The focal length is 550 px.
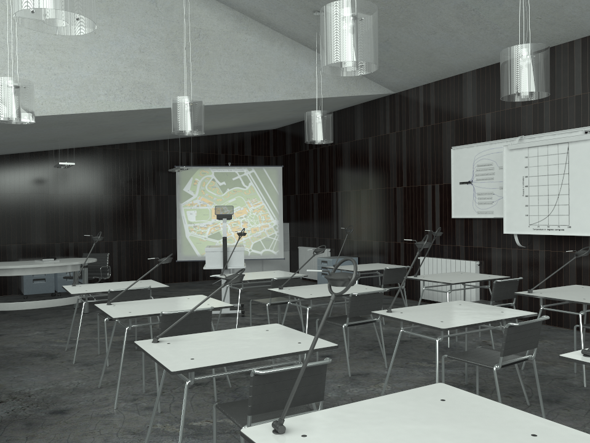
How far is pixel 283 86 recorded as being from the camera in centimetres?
763

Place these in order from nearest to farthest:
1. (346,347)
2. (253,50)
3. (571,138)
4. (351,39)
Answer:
(351,39)
(346,347)
(571,138)
(253,50)

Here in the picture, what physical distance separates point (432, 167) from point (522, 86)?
12.7ft

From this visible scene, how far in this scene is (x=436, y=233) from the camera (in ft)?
18.7

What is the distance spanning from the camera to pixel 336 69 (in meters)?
3.58

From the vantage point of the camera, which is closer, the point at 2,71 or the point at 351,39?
the point at 351,39

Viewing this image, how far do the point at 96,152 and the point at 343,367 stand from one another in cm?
727

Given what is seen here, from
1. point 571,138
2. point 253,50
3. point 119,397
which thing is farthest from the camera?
point 253,50

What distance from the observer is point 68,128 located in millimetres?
7342

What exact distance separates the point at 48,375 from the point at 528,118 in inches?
231

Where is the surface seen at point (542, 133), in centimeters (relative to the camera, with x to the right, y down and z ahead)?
(291, -103, 639)

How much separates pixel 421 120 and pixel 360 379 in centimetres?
485

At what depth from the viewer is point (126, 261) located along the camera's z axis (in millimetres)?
10473

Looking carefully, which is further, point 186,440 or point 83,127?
point 83,127

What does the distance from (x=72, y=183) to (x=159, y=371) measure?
248 inches

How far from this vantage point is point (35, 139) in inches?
318

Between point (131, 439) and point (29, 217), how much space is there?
740 centimetres

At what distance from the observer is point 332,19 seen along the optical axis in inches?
129

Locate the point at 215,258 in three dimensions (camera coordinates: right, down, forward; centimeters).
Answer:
(-104, 48, 715)

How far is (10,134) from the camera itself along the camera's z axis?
7.15m

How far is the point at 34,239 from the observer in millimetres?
9664

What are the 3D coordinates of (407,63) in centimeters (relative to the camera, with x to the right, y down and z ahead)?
(157, -220, 758)
